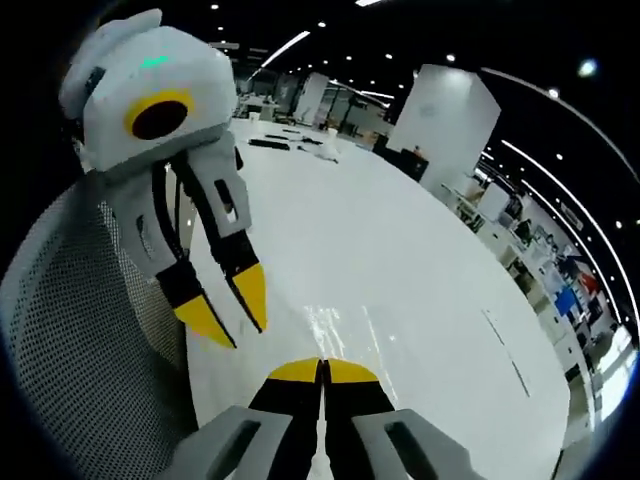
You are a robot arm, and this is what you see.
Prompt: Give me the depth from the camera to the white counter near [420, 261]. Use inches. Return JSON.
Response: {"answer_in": 17.6}

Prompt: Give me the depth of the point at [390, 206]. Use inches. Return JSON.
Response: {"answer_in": 25.6}

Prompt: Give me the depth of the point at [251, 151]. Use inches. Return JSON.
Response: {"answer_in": 24.5}

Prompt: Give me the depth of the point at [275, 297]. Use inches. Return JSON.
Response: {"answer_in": 9.8}

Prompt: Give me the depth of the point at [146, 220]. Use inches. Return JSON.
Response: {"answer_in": 3.2}

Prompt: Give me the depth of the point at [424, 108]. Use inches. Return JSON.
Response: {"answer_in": 81.3}

